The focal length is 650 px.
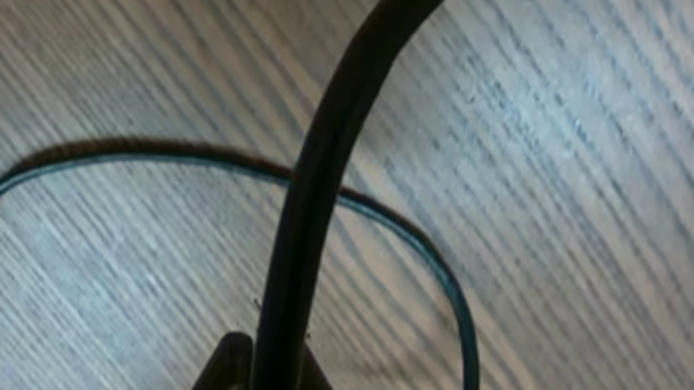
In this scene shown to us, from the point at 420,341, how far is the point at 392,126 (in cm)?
7.2

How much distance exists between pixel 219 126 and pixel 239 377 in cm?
12.0

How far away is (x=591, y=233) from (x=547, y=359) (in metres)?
0.04

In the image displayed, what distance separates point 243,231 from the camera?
0.20m

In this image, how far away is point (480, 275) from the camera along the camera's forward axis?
0.673 feet

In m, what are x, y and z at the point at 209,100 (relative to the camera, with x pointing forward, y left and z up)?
(0.185, 0.040, 0.028)

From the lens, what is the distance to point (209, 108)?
18.6 cm

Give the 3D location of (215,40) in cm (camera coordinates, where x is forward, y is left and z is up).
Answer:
(17.8, 3.7, 4.4)

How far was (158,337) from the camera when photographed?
0.22 meters

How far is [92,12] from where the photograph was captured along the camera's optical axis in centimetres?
17.5

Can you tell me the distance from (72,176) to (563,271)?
153mm

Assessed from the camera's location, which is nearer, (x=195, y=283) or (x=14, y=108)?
(x=14, y=108)

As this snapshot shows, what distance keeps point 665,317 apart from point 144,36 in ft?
0.58

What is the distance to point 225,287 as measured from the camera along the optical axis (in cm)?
20.8

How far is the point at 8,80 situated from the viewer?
18.2cm

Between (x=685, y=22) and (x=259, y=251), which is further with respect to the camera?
(x=259, y=251)

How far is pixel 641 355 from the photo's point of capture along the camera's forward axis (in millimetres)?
215

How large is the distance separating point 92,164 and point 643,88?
16.0 cm

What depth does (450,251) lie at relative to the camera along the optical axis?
20.2 centimetres

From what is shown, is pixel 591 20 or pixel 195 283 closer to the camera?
pixel 591 20

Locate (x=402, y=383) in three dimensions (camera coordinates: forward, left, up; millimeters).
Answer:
(221, -17, -61)
